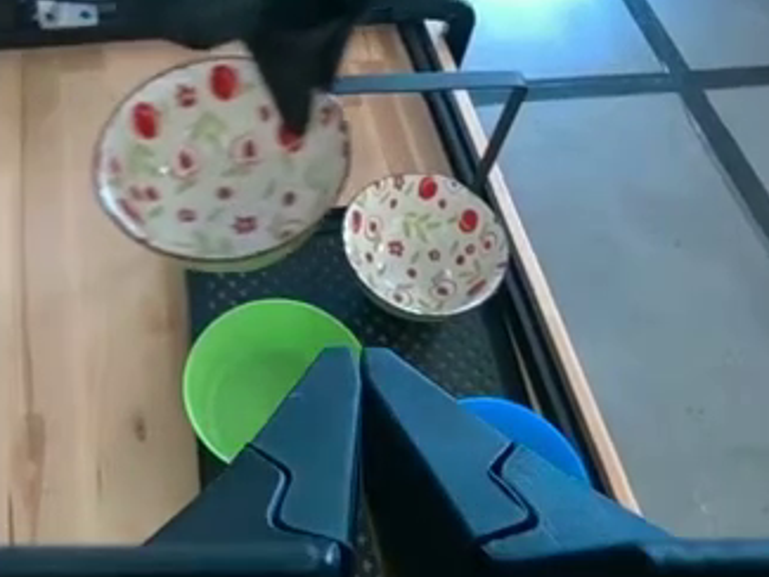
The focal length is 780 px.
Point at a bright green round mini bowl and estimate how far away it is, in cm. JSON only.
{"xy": [261, 344], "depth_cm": 53.7}
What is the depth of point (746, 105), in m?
1.988
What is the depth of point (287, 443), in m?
0.075
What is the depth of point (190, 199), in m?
0.406
